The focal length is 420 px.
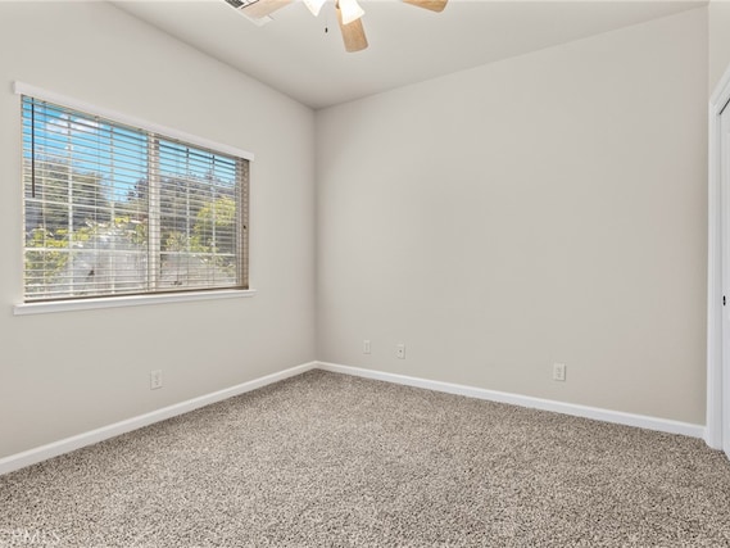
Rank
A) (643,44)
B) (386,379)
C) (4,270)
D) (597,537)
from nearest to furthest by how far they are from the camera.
1. (597,537)
2. (4,270)
3. (643,44)
4. (386,379)

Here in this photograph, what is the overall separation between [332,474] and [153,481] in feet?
2.83

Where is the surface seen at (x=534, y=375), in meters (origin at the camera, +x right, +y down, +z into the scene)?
(1.25, 0.75, 3.02)

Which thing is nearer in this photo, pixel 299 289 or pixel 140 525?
pixel 140 525

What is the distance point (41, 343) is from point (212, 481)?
3.93 ft

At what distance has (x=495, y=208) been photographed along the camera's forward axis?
314 cm

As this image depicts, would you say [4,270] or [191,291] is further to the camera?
[191,291]

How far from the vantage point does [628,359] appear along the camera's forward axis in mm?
2672

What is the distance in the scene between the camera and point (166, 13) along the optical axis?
2.63m

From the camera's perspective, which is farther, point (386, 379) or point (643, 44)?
point (386, 379)

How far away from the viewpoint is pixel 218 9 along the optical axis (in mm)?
2575

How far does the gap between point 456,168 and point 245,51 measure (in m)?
1.79

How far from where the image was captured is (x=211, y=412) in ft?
9.90

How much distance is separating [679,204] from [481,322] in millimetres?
1503

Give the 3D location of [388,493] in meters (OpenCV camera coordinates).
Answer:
(0.11, 1.01, 1.93)

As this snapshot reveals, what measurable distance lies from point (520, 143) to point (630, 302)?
4.42 ft

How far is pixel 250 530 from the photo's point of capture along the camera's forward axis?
66.0 inches

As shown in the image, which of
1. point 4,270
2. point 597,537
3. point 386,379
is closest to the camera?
point 597,537

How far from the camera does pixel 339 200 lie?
4.01 metres

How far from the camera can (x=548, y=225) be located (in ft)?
9.61

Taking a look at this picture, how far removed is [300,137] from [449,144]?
149cm

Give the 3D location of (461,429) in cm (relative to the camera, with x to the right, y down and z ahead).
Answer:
(62, 100, 265)

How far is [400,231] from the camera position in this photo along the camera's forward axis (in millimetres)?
3622
